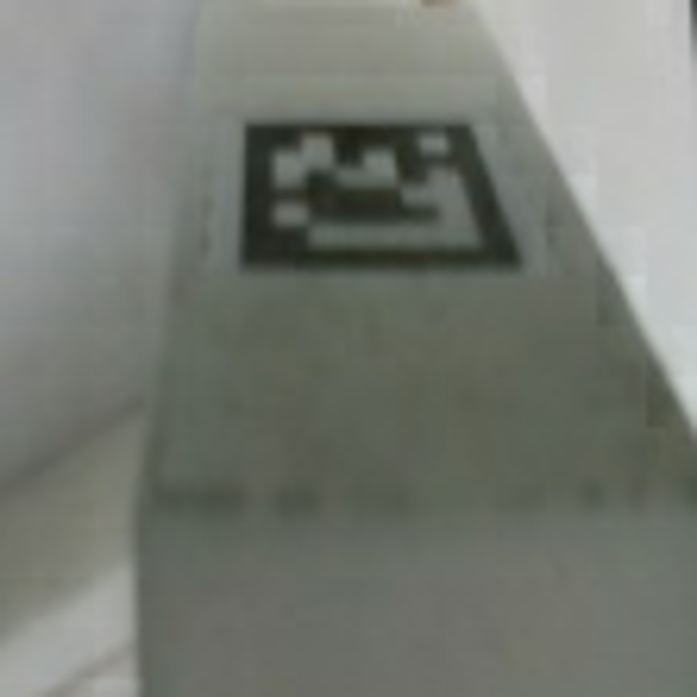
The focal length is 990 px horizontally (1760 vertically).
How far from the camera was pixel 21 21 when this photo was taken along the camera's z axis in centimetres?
13.7

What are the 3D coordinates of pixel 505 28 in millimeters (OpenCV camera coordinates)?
(19, -22, 122)

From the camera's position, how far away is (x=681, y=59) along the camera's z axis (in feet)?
0.415

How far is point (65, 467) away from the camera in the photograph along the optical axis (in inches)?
6.03

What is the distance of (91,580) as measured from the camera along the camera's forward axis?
13.5 centimetres

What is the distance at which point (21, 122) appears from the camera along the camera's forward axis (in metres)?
0.141

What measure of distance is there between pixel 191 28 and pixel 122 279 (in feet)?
0.081

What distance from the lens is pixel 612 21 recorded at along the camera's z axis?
0.407 ft

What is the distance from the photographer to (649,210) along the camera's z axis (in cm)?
13.1

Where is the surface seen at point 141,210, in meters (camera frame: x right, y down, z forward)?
(-0.031, -0.012, 0.147)

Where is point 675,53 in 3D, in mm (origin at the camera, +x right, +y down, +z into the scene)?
(41, -21, 126)

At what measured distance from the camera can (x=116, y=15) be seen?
0.456ft

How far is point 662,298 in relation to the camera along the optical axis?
0.135 meters
